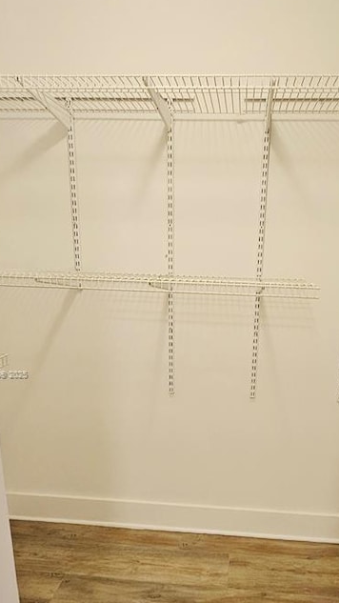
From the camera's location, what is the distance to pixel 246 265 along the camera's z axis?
2090 millimetres

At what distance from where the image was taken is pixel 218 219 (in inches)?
82.3

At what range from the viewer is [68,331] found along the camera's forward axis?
7.43 feet

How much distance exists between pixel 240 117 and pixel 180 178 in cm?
36

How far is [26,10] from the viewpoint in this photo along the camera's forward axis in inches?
84.2

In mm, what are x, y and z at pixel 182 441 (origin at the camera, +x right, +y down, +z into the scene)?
(69, 756, 2217)

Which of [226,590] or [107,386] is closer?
[226,590]

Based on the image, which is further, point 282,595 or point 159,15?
point 159,15

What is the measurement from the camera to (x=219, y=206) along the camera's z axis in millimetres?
2085

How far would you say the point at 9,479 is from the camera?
7.83ft

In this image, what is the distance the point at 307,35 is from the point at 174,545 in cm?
243

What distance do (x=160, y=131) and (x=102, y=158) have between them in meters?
0.29

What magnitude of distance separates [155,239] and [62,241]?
458 millimetres

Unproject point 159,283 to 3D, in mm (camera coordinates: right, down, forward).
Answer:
(-41, -68, 2135)

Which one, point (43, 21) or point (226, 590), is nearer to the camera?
point (226, 590)

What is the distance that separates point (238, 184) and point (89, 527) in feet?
6.44

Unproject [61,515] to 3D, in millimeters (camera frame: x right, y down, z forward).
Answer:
(-618, 1230, 2352)

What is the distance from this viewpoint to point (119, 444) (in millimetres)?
2268

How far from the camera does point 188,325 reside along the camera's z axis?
2.16 metres

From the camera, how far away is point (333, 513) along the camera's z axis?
6.86 feet

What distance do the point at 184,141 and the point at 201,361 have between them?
101 cm
